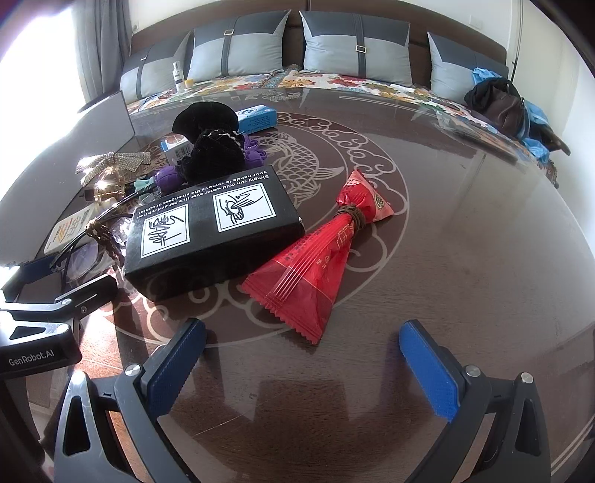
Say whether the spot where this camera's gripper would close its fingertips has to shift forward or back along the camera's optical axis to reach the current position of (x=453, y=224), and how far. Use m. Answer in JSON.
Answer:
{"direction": "forward", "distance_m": 0.031}

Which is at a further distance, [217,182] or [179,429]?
[217,182]

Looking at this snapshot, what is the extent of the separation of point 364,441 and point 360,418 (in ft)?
0.04

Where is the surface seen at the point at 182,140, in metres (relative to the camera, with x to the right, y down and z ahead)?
(-0.129, -0.124, 0.202)

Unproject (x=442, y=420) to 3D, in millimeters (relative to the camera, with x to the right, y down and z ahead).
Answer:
(75, 88, 80)

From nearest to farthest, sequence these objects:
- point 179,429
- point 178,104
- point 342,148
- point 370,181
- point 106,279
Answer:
point 179,429
point 106,279
point 370,181
point 342,148
point 178,104

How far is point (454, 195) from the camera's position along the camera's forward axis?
0.605ft

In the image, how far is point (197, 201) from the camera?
0.12m

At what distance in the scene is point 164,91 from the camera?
2.954 feet

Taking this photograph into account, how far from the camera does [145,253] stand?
10.1 cm

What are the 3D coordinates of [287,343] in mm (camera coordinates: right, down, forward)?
(-7, 45, 110)

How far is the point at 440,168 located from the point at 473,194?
0.05 meters

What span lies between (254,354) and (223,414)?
3.6 centimetres

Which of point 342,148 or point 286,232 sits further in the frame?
point 342,148

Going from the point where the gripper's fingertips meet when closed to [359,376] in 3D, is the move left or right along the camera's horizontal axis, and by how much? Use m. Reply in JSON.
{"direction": "right", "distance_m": 0.027}

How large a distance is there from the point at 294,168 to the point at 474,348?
201 millimetres

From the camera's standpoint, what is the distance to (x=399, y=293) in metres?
0.13

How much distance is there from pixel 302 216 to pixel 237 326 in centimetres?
8.9

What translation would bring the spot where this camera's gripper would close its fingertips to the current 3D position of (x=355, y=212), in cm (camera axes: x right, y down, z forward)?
(3.1, -6.2, 0.3)

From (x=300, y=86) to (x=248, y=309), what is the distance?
82.9 cm

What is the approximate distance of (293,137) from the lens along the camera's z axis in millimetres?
239

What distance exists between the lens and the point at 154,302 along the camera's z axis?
12.1 centimetres

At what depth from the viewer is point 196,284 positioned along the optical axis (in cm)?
12.2

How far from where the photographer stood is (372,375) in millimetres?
99

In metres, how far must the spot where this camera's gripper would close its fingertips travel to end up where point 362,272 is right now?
0.04

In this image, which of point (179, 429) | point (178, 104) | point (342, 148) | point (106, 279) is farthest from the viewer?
point (178, 104)

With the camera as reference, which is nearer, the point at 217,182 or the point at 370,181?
the point at 217,182
